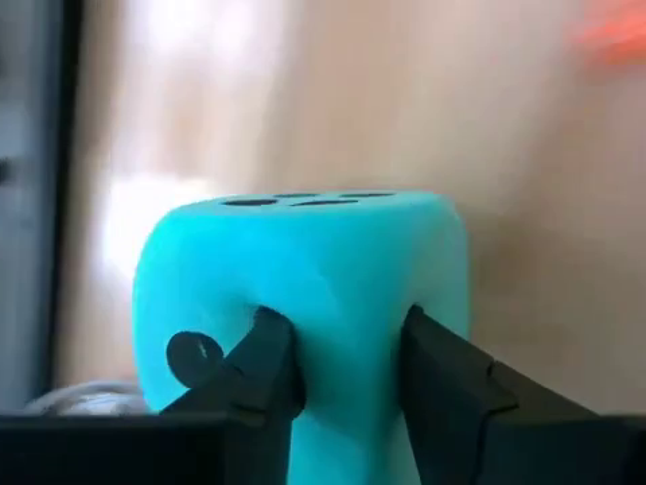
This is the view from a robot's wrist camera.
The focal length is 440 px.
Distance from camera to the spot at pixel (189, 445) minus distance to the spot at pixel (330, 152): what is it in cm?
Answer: -12.5
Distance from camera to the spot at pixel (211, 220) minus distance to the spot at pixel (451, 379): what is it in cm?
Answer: 3.2
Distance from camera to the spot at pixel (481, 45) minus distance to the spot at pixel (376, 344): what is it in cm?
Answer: 4.3
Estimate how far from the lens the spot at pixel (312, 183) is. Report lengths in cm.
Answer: 16.5
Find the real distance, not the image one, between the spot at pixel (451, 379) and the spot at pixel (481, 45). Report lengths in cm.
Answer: 10.2
